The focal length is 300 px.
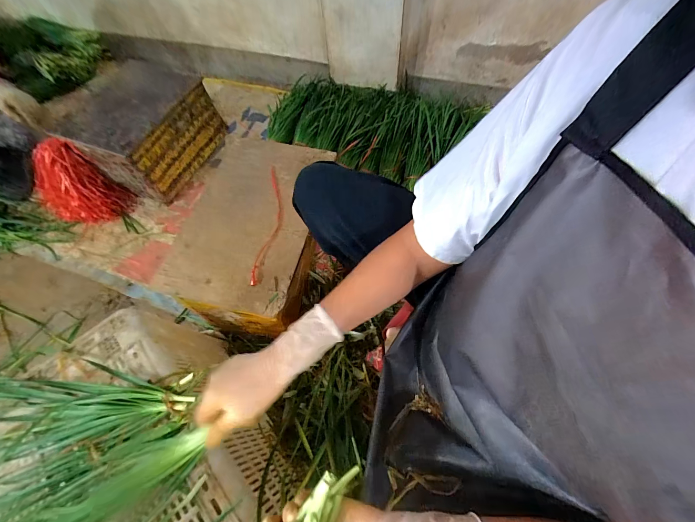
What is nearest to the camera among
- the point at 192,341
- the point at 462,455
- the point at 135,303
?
the point at 462,455

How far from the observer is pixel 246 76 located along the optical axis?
1414 mm

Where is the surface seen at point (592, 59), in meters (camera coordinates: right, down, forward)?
(0.146, -0.120, 0.177)

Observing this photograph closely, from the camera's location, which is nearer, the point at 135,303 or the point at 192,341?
the point at 192,341

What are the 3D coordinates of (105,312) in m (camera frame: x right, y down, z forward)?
(-0.748, 0.158, 0.918)

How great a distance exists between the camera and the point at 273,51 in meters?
1.318

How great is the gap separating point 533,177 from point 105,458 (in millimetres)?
654

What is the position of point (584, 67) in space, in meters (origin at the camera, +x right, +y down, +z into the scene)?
(0.144, -0.118, 0.180)

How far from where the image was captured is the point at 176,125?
102.7 centimetres

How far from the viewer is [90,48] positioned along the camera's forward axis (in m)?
1.369

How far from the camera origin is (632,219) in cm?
16.6

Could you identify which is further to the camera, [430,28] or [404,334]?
[430,28]

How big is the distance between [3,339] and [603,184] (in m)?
1.403

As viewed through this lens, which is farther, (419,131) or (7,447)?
(419,131)

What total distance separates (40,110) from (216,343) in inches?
35.27

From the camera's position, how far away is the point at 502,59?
100.3 cm

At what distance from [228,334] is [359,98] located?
3.054 ft

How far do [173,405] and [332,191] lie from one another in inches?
17.08

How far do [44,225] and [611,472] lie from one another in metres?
1.532

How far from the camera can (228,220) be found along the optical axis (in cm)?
70.7

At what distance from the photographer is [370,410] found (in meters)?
0.629

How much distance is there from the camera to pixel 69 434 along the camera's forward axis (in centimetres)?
46.1

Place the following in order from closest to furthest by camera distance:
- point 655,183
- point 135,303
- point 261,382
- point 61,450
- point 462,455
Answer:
point 655,183, point 261,382, point 462,455, point 61,450, point 135,303
